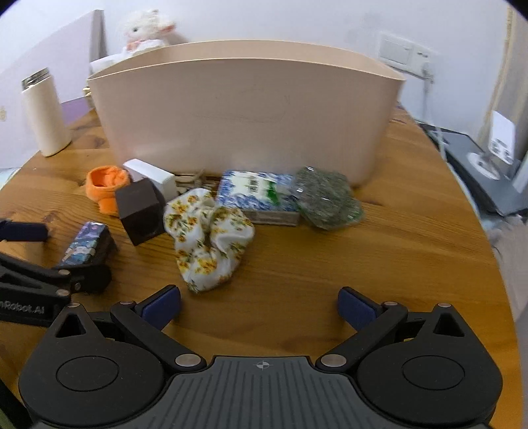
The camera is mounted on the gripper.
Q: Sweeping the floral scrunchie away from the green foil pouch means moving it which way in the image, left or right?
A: left
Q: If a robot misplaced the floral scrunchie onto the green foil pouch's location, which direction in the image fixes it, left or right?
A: left
